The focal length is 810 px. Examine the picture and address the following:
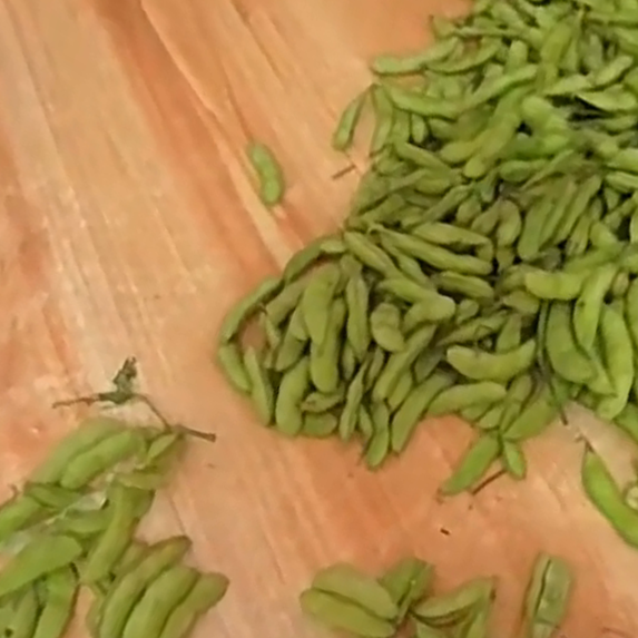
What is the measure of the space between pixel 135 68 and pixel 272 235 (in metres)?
0.177

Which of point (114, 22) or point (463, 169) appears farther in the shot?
point (114, 22)

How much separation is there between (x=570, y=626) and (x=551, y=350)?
12.9cm

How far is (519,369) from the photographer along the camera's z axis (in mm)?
393

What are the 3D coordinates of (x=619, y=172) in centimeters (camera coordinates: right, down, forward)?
(16.1, -7.8, 43.2)

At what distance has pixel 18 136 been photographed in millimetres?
539

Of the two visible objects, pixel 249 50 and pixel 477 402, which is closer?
pixel 477 402

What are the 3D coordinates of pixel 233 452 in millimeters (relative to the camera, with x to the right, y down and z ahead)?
(-42, 67, 406)

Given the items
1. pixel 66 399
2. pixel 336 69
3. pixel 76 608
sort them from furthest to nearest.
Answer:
pixel 336 69 → pixel 66 399 → pixel 76 608

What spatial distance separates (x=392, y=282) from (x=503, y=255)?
0.059 m

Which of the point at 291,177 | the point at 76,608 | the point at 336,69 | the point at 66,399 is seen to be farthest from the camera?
the point at 336,69

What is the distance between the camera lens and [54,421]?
0.421 metres

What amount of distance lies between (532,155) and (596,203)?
0.145ft

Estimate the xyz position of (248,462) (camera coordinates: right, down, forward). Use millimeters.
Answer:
(-34, 72, 402)

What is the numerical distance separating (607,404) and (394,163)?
0.196 metres

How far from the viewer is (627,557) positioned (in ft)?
1.167

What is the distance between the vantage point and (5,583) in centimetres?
36.8

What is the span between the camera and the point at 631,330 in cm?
38.0

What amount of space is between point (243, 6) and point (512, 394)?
1.137 ft

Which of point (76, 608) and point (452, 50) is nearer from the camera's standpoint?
point (76, 608)

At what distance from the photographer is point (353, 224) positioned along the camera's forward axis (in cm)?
44.9

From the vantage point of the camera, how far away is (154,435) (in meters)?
0.402

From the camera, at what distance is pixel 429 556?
1.199ft
